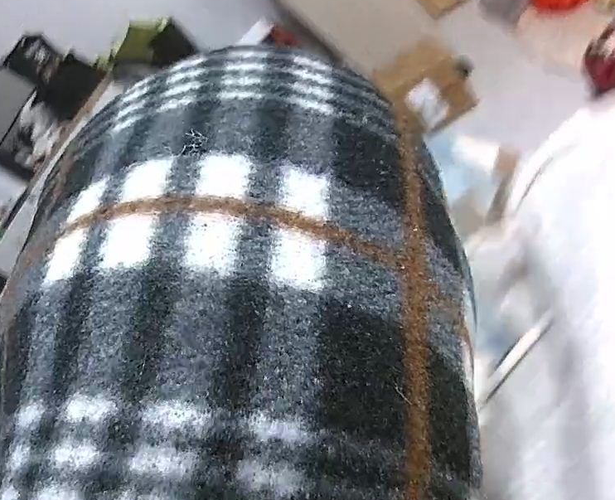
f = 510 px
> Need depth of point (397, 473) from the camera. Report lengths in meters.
0.063
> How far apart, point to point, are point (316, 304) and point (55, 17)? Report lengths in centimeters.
212.3
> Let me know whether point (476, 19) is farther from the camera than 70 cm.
Yes.
